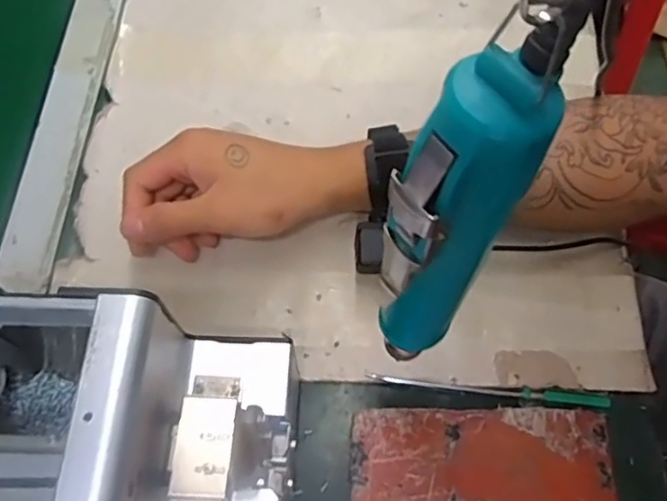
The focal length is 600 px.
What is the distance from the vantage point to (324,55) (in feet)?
1.633

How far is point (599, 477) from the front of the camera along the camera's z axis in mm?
319

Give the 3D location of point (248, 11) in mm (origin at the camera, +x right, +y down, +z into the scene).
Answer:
(-72, -205, 523)

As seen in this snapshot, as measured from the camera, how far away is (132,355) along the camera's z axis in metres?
0.254

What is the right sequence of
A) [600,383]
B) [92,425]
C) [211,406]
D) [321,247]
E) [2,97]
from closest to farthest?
[92,425] → [211,406] → [600,383] → [321,247] → [2,97]

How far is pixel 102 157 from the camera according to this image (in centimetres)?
45.3

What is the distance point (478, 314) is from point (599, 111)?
152 mm

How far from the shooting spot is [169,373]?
12.08 inches

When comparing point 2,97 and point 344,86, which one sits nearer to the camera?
point 344,86

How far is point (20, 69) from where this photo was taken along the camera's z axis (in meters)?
1.327

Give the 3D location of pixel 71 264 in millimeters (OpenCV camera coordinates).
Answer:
(-177, 10, 416)

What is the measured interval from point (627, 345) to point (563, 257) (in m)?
0.072

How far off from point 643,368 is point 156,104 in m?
0.400

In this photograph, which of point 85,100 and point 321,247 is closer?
point 321,247

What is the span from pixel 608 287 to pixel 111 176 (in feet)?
1.191

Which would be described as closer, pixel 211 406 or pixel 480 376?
pixel 211 406

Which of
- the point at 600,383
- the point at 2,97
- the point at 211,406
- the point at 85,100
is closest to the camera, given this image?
the point at 211,406

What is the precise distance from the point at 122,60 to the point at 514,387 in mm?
386

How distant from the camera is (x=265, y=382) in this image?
1.249ft

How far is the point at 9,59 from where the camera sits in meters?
1.309

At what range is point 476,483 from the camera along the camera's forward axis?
0.323 meters

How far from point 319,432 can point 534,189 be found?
0.668 feet

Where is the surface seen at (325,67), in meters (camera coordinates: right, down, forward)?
(-0.006, -0.149, 0.493)
